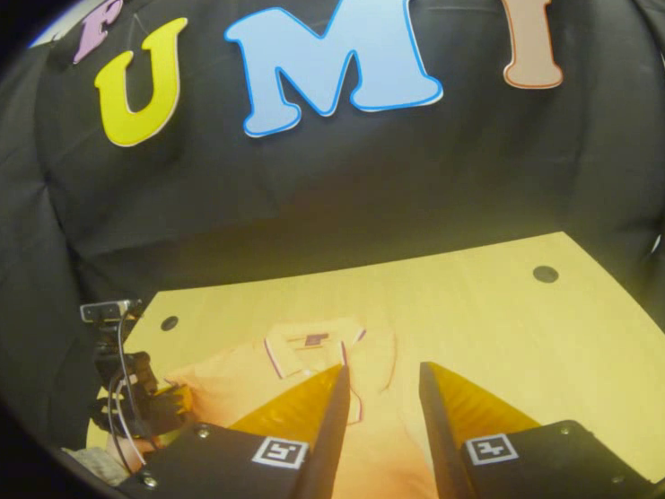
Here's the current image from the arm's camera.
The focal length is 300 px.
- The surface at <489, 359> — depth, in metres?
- Maybe 0.350m.
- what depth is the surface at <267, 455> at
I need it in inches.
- Depth: 2.6in.
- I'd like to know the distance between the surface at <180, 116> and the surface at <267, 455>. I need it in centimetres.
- Approximately 66.6cm.
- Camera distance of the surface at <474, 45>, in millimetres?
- Somewhere near 349mm.
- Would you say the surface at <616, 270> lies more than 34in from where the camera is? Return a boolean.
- false
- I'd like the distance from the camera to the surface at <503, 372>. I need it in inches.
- Estimated at 12.6in.
